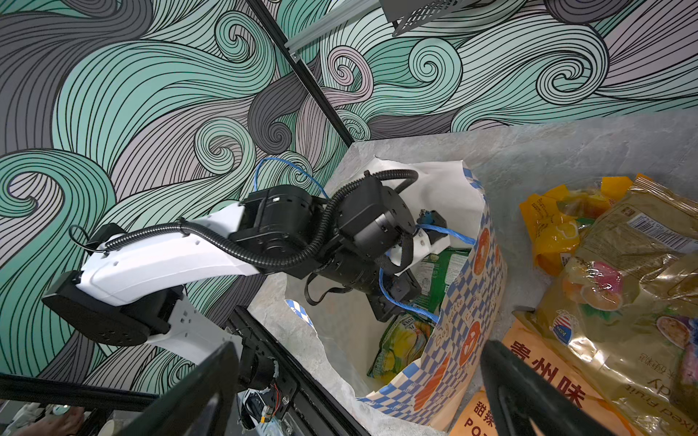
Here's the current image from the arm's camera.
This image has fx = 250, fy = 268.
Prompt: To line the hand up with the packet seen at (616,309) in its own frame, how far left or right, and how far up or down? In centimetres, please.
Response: Move the gripper 31.1 centimetres to the right and 14.0 centimetres down.

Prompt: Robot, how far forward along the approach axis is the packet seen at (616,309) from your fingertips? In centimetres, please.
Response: Estimated 14.9 centimetres.

